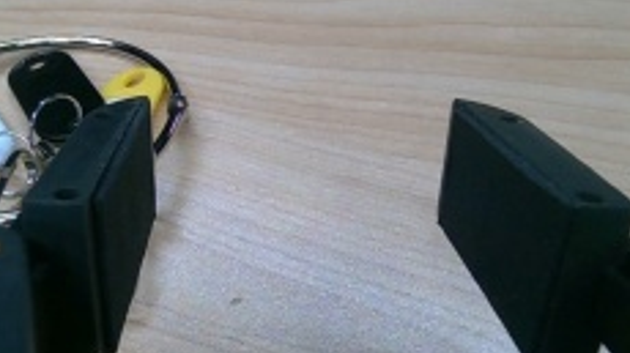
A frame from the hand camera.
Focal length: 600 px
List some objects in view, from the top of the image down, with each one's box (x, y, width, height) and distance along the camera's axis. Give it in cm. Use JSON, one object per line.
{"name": "colorful plastic key tag", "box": [8, 49, 96, 93], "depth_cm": 17.8}
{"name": "colorful plastic key tag", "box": [101, 66, 69, 49], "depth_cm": 18.5}

